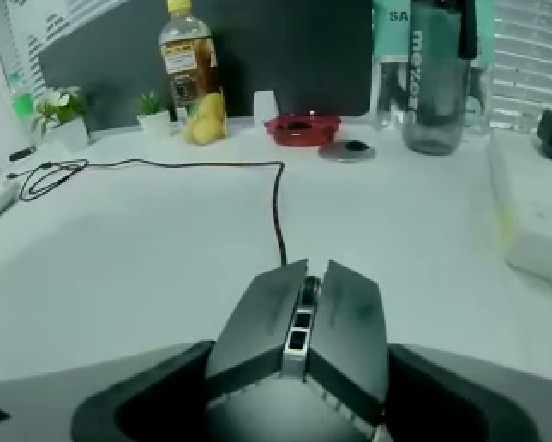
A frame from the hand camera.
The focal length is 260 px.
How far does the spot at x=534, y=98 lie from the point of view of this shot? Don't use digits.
twenty-four centimetres

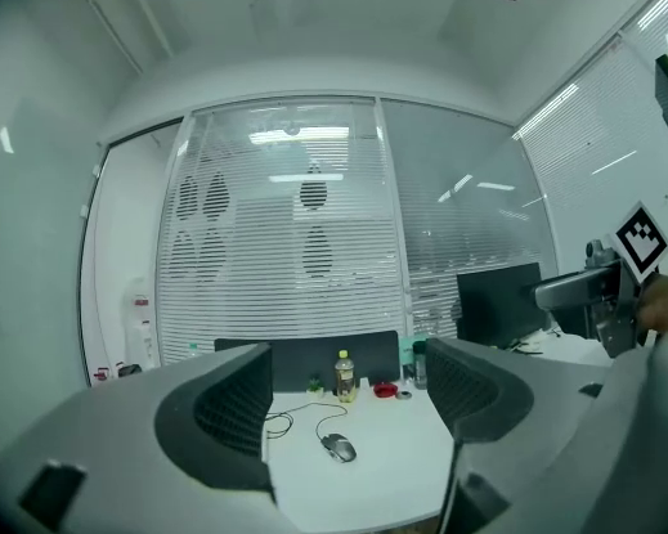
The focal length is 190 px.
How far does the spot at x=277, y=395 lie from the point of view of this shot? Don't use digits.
seventy-four centimetres

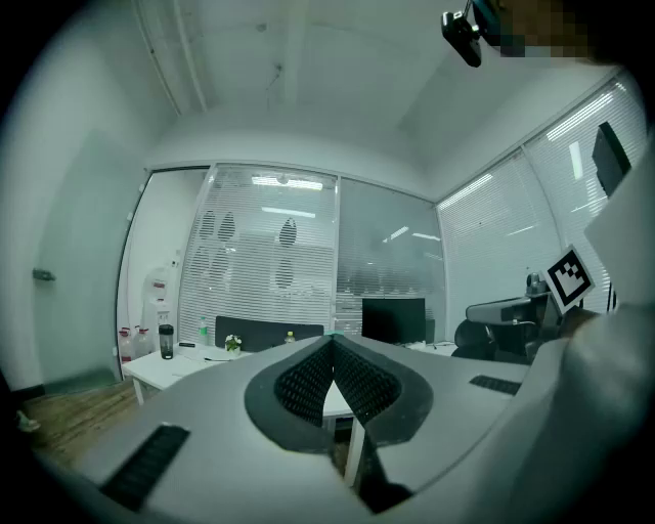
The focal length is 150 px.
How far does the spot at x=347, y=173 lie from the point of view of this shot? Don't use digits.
one hundred forty-one centimetres

